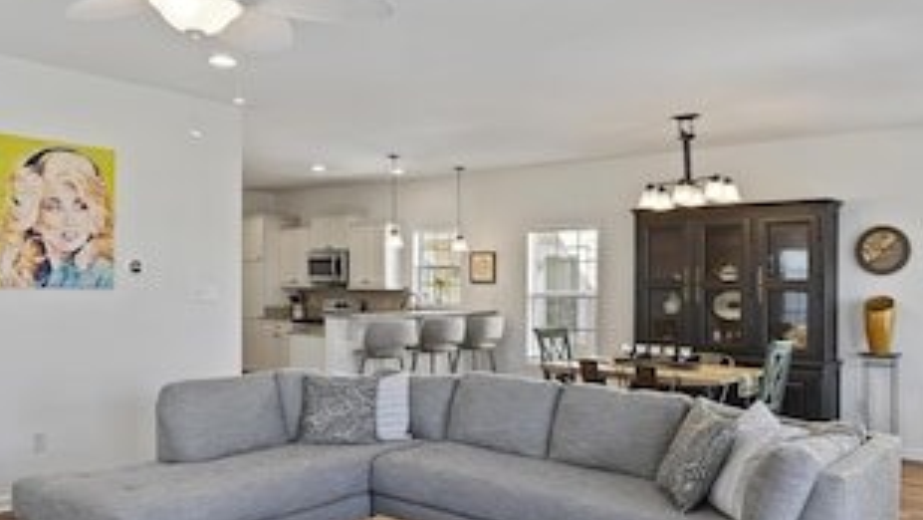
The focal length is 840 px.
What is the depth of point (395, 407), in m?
4.57
